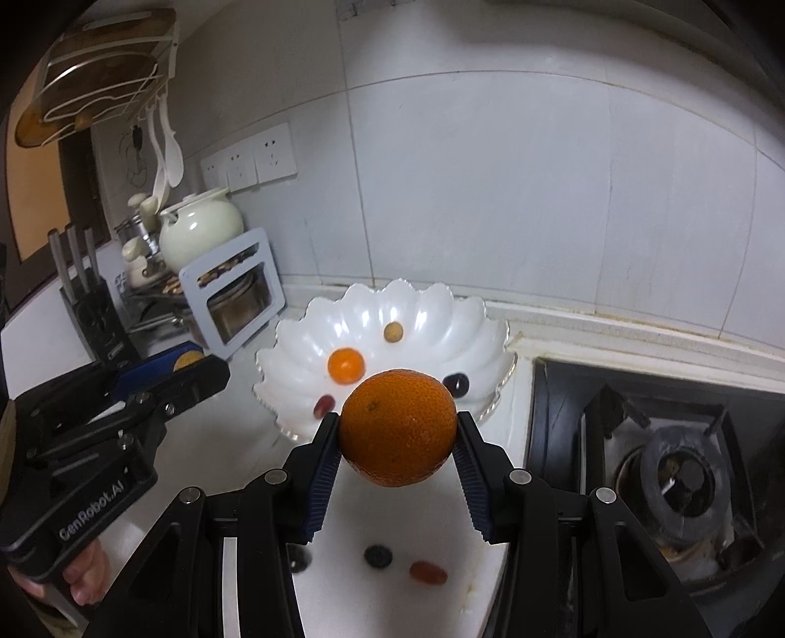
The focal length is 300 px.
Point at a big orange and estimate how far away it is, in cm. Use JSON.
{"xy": [398, 435], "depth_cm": 9.6}
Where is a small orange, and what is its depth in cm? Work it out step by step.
Location: (346, 366)
Endpoints: (327, 366), (365, 366)
Size in the image = 365 - 327 = 38 px
Actual size: about 4.6 cm
Distance = focal length * actual size / size in the image = 300 * 4.6 / 38 = 36.3 cm
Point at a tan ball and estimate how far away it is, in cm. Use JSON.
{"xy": [394, 332], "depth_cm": 40.9}
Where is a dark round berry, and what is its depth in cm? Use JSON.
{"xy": [378, 557], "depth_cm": 18.8}
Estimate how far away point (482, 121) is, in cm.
28.1
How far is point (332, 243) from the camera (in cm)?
46.5
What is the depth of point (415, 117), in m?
0.30
